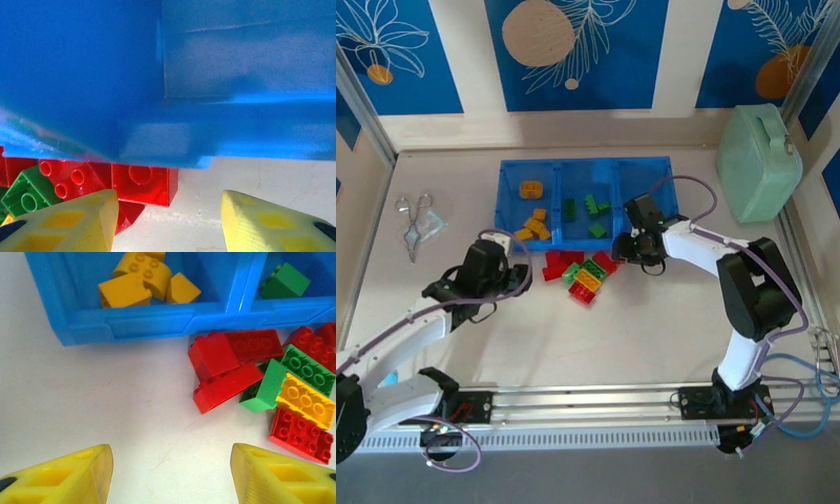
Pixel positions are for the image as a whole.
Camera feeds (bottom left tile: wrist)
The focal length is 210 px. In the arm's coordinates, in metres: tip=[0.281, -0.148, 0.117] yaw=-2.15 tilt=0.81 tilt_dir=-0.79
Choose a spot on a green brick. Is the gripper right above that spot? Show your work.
Green brick: pixel (283, 281)
Spot straight below the gripper: (147, 452)
Offset right in the image ≈ 0.149 m
Offset up in the image ≈ 0.185 m
Image right, in the arm's axes = (cos(yaw), sin(yaw)) = (cos(-2.15), sin(-2.15)) = (-0.547, -0.837)
Image up, in the arm's axes = (-sin(yaw), cos(yaw)) = (0.837, -0.547)
Move = offset right × image right + offset up × image up = 0.149 × (-0.547, -0.837) + 0.185 × (0.837, -0.547) = (0.073, -0.226) m
Target = tip + move = (0.281, -0.148) + (0.073, -0.226) = (0.354, -0.374) m
Distance to move = √(0.073² + (-0.226)²) = 0.237 m
Lined up (within 0.02 m)? 0.237 ≥ 0.02, so no
